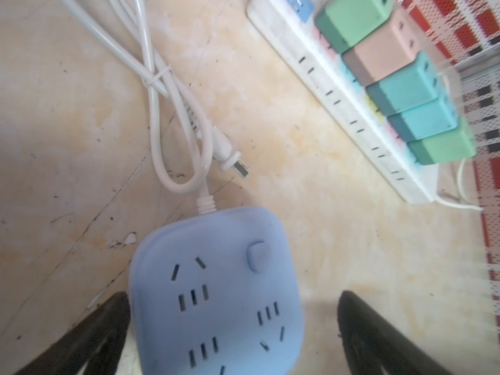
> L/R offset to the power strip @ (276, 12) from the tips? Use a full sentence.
I need to move sideways to line up with the power strip @ (276, 12), and the move is 3.8 centimetres right.
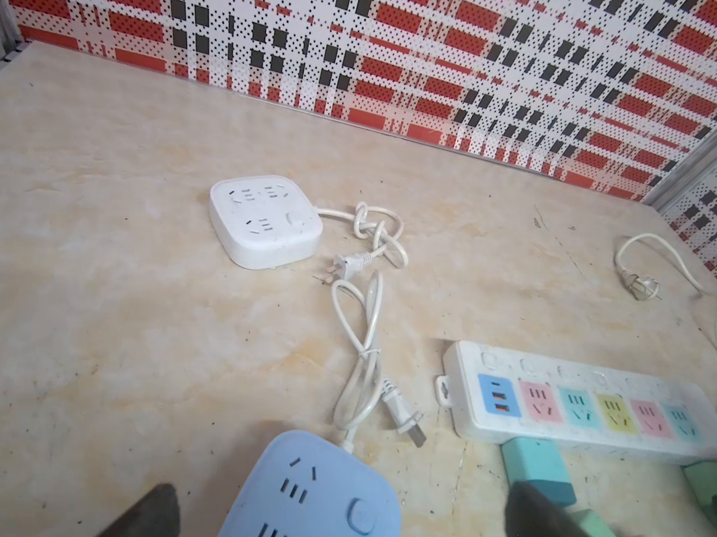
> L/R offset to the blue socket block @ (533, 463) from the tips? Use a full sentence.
I need to move sideways to line up with the blue socket block @ (533, 463), and the move is 15.2 centimetres right.
